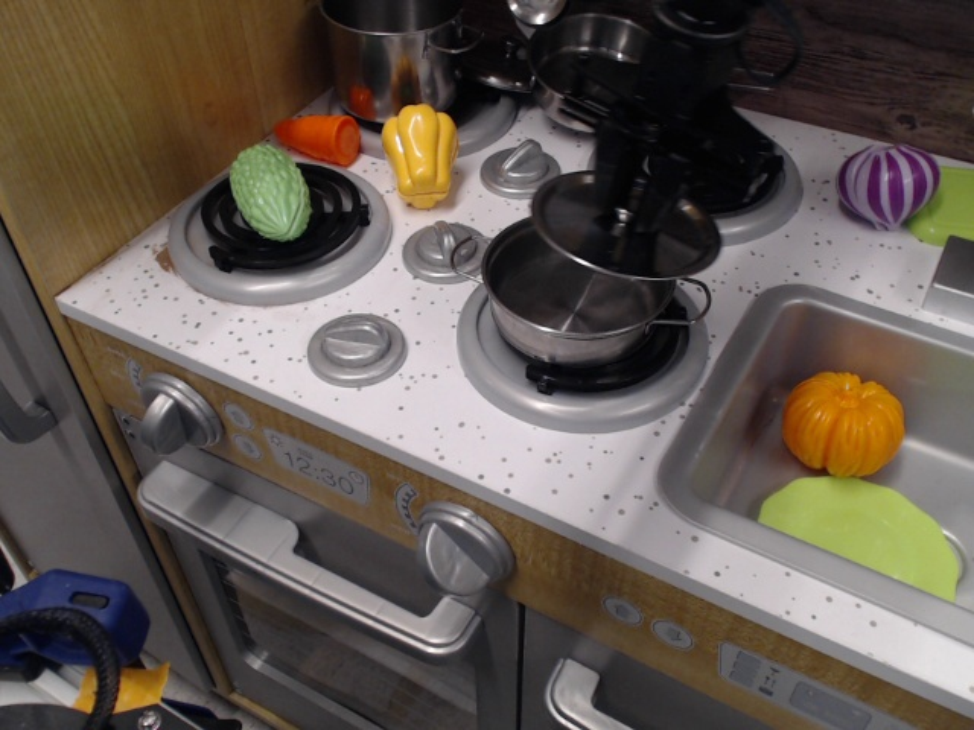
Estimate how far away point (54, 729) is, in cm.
26.5
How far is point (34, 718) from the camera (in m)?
0.27
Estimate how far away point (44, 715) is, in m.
0.27
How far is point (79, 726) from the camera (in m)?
0.27
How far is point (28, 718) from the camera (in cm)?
26.7
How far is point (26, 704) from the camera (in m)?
0.27
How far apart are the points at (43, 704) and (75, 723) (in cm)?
1.2
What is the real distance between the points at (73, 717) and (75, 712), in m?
0.001
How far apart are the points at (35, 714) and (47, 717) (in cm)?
0.4
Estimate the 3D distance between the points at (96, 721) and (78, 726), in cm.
0.5
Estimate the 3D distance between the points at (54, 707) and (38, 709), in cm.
0.4
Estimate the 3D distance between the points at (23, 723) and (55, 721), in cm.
0.9
